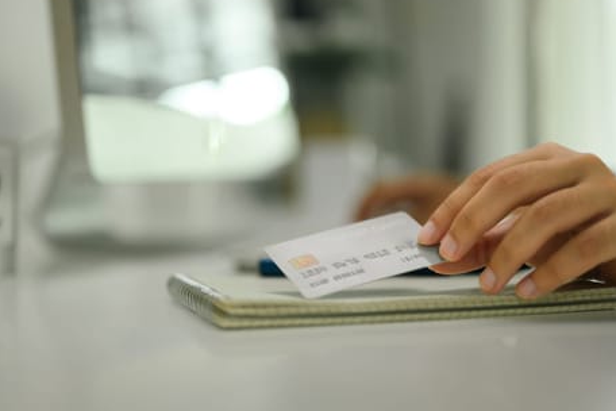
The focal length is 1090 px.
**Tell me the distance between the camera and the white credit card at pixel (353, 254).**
597 mm

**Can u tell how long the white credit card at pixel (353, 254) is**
87 mm

